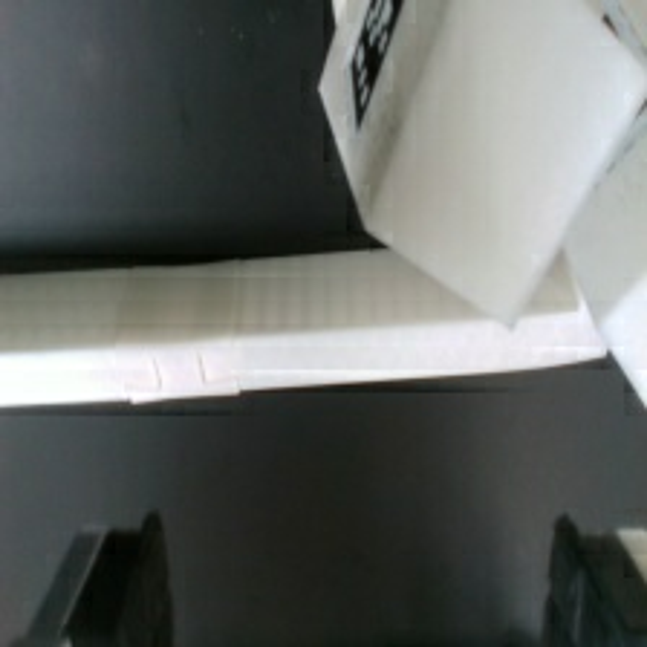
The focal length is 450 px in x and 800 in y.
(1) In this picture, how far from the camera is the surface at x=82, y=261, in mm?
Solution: 221 millimetres.
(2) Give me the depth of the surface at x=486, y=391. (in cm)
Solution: 26.6 centimetres.
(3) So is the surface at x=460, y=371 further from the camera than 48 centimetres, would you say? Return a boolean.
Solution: False
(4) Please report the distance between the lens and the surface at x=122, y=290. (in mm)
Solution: 217 millimetres.
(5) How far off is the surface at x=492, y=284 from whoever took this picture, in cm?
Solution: 9.1 centimetres.
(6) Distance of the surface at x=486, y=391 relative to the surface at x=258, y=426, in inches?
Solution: 5.3 inches.
